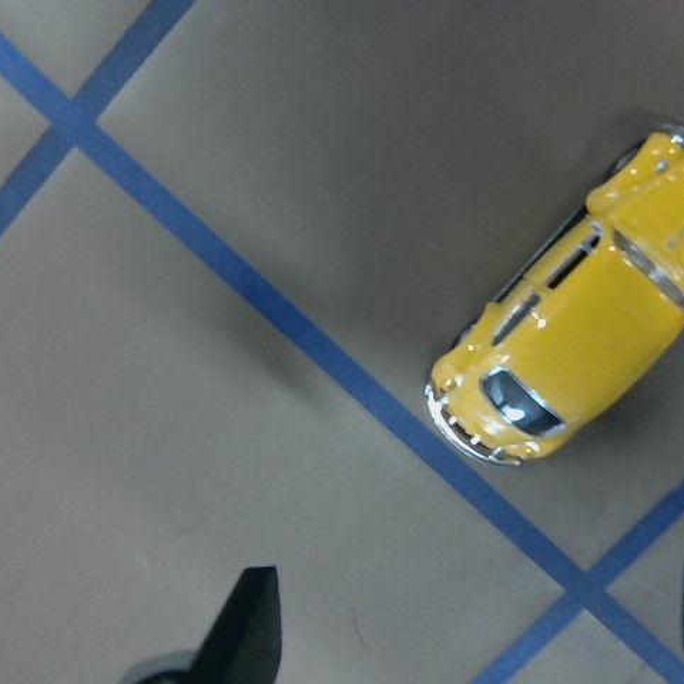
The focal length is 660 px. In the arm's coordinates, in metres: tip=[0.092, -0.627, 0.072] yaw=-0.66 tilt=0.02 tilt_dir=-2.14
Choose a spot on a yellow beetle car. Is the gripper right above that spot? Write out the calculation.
Yellow beetle car: pixel (606, 295)
Spot straight below the gripper: (460, 476)
Gap right in the picture: about 0.041 m
Gap up in the picture: about 0.066 m
Picture right, in the arm's axes = (cos(yaw), sin(yaw)) = (cos(-0.66), sin(-0.66)) = (0.790, -0.613)
Picture up, in the arm's axes = (-sin(yaw), cos(yaw)) = (0.613, 0.790)
Move = gap right * picture right + gap up * picture up = 0.041 * (0.790, -0.613) + 0.066 * (0.613, 0.790) = (0.073, 0.027) m
Target = tip + move = (0.092, -0.627) + (0.073, 0.027) = (0.165, -0.600) m
Length of the move = sqrt(0.073^2 + 0.027^2) = 0.078 m
Lined up (within 0.02 m)? 0.078 >= 0.02, so no
